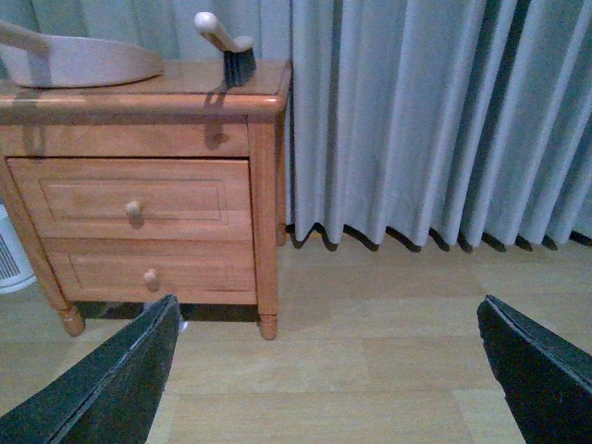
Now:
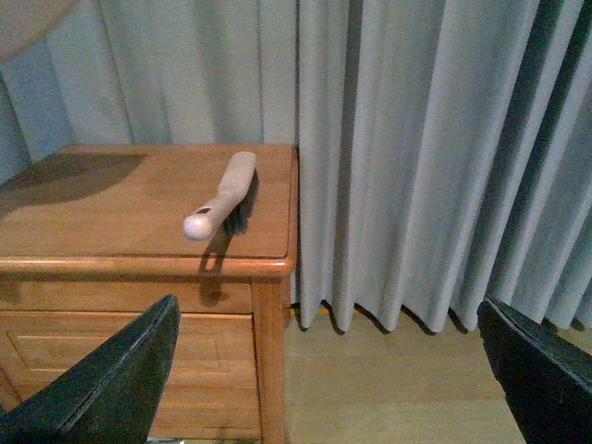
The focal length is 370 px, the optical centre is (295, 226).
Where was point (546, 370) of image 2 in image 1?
on the gripper
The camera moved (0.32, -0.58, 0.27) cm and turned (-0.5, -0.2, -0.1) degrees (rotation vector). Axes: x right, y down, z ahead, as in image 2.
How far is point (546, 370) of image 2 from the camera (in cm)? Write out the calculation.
Same point in image 1: it moves with the camera, so can't triangulate
Depth by eye ≈ 7.6 cm
